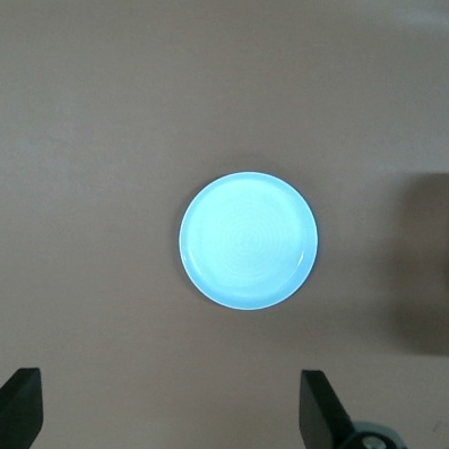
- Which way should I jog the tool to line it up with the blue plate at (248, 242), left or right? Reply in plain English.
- In this image, the blue plate at (248, 242) sits on the gripper's right.
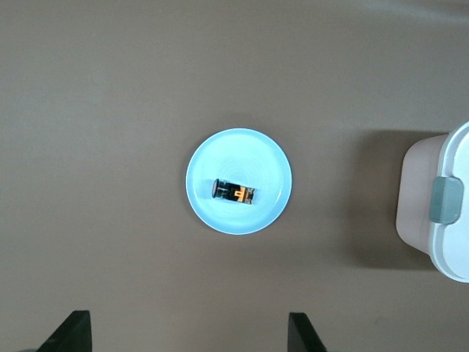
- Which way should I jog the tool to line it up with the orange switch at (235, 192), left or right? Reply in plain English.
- In this image, the orange switch at (235, 192) sits on the gripper's right.
